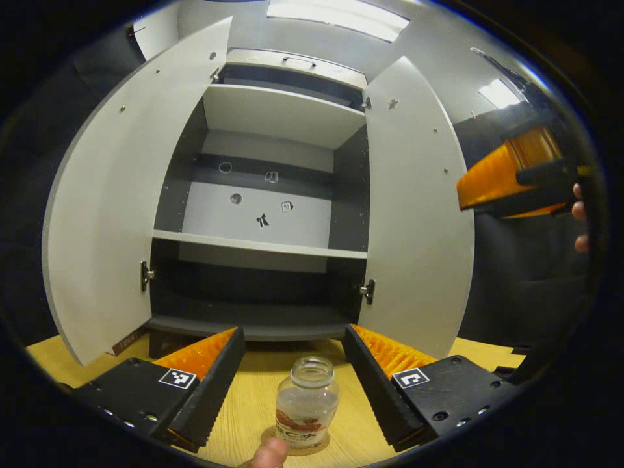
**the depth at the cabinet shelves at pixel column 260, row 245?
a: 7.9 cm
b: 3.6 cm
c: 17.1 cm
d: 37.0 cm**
d

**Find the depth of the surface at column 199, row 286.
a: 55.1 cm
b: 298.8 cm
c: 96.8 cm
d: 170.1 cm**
a

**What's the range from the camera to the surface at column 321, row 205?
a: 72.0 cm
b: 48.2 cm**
a

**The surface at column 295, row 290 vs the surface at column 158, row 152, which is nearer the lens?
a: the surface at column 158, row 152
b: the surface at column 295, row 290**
a

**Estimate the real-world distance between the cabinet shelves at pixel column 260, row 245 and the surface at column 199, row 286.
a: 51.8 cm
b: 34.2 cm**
b

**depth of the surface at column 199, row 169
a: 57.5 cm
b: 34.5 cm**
a

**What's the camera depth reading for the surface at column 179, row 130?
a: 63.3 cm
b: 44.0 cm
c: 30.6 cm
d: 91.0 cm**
c

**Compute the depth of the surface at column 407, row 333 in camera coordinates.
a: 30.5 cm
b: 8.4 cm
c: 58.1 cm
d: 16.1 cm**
a

